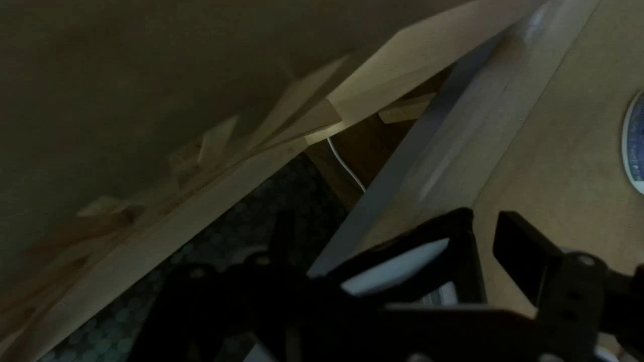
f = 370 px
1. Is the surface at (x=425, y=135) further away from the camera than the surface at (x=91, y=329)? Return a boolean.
False
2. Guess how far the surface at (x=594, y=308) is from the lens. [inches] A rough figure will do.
3 inches
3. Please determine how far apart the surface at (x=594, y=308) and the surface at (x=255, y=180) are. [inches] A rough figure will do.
17 inches
